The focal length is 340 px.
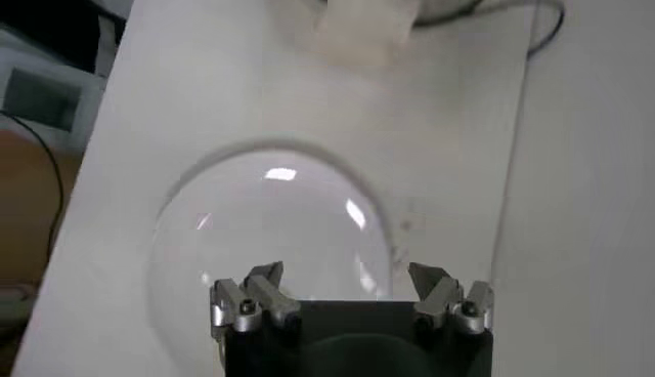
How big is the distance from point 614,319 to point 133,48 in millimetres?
827

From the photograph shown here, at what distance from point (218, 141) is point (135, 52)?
16.0cm

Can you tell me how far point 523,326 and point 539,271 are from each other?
0.285 feet

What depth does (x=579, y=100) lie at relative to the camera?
0.570 meters

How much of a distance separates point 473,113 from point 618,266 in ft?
1.145

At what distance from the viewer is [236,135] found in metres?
0.462

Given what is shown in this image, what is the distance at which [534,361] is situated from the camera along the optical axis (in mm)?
514

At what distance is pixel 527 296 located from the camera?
517mm

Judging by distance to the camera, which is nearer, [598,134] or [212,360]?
[212,360]

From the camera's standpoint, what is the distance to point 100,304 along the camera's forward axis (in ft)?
1.368

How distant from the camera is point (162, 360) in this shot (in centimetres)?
43.6

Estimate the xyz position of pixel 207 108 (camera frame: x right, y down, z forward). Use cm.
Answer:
(-16.8, -11.4, 45.8)

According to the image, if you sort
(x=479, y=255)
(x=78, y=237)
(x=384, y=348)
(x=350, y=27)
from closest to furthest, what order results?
1. (x=384, y=348)
2. (x=350, y=27)
3. (x=78, y=237)
4. (x=479, y=255)

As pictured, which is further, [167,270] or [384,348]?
[167,270]

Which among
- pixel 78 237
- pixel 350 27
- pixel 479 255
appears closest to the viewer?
pixel 350 27

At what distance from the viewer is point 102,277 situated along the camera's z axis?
1.376 feet

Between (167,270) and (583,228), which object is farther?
(583,228)

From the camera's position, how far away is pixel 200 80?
1.506 ft

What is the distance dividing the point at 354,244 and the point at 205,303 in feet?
0.698

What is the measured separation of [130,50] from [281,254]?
1.108 ft

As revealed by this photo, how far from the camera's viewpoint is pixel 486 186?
1.727 feet

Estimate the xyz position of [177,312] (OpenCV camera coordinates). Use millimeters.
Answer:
(-195, 152, 428)

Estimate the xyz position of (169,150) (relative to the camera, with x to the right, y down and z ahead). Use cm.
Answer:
(-21.3, -5.6, 44.4)
